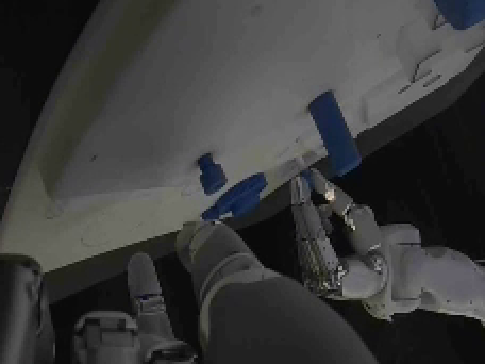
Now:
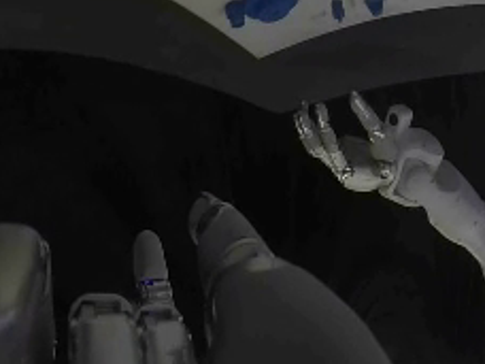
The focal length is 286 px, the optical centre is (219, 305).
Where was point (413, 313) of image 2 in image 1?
[437, 343]
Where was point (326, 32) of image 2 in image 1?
[297, 173]
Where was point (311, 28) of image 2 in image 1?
[283, 178]
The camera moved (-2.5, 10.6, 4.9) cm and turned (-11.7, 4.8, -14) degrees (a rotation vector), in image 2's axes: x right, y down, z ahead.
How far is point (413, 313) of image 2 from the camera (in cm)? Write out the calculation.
Same point in image 1: (437, 343)
Lens distortion: too large to triangulate
Estimated depth: about 115.2 cm
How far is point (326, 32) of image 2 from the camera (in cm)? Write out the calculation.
Same point in image 1: (297, 173)
Lens distortion: too large to triangulate
Estimated depth: about 32.3 cm
